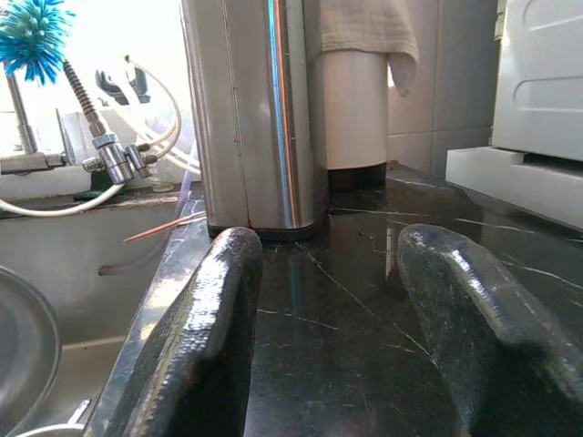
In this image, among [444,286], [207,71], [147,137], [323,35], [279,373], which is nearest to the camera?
[444,286]

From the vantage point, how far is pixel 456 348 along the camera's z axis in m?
0.071

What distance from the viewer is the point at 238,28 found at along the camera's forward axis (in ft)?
0.941

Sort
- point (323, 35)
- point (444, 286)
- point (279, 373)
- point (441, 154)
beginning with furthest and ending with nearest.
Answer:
point (441, 154)
point (323, 35)
point (279, 373)
point (444, 286)

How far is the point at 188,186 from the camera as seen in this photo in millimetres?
528

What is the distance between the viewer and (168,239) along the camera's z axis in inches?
14.15

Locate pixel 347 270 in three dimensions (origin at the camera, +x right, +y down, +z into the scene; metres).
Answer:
(0.042, 0.043, 0.270)

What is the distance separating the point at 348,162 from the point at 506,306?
41.6 cm

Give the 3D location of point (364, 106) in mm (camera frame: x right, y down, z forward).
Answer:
(94, -135, 455)

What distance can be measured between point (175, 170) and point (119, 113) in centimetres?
10.9

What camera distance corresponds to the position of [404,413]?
0.149 m

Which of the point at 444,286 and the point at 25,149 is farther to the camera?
the point at 25,149

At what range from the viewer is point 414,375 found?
6.65 inches

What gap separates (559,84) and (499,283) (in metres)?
0.425

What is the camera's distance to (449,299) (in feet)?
0.238

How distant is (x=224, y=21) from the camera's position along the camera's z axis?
0.288 metres

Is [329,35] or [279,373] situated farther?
[329,35]

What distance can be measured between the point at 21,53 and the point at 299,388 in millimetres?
388

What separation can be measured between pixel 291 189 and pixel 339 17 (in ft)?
0.757

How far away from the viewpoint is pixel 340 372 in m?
0.175

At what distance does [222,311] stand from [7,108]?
65.6 centimetres

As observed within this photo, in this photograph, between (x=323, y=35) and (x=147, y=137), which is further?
(x=147, y=137)

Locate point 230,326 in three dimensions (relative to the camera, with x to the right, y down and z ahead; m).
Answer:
(-0.010, 0.019, 0.062)
